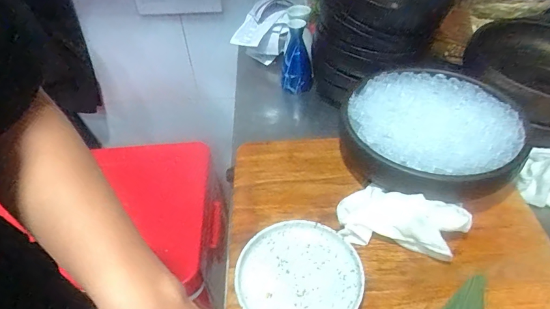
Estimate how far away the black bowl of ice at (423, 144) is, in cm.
52.4
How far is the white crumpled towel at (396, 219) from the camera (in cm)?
44.7
